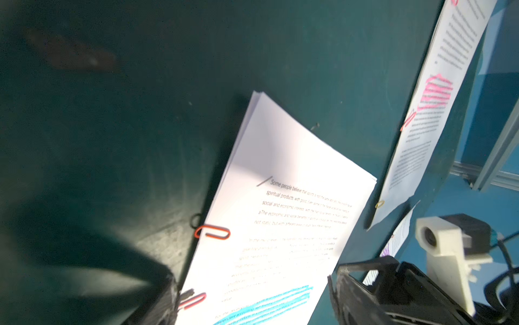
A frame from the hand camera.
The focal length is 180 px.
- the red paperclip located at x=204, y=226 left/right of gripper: left
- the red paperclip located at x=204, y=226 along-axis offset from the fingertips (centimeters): 1
